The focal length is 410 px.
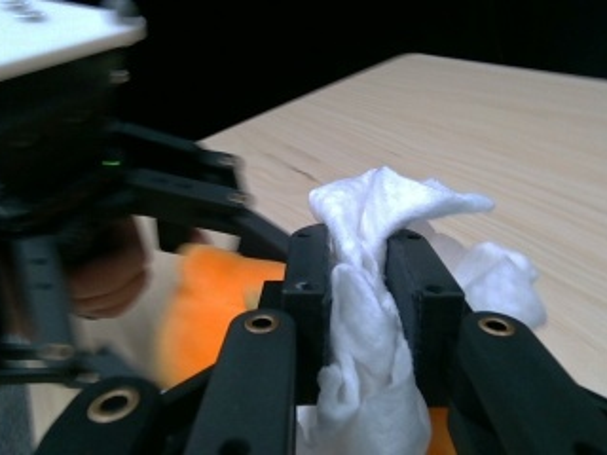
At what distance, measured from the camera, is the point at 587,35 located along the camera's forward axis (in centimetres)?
134.4

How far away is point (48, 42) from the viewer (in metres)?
0.125

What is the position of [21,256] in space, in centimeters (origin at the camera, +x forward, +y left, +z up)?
(13.8, 9.4, -1.0)

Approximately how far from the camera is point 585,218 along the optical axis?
0.911 feet

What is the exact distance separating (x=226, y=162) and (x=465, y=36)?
130.9 centimetres

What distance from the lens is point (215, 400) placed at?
5.3 cm

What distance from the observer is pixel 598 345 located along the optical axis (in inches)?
8.00

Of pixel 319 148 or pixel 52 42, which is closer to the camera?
pixel 52 42

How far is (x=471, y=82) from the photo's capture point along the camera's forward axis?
1.673 ft

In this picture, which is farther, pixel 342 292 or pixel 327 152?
pixel 327 152

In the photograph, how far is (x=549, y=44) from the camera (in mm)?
1394

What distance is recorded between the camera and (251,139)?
0.494m

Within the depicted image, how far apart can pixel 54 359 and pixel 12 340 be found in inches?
0.67

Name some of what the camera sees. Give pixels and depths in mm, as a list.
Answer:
- white wipe (367,313): 82 mm

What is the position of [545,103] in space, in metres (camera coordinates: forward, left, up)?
(0.428, -0.256, 0.132)

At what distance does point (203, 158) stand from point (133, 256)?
55mm

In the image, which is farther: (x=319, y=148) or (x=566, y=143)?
(x=319, y=148)

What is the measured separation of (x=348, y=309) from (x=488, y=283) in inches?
1.33
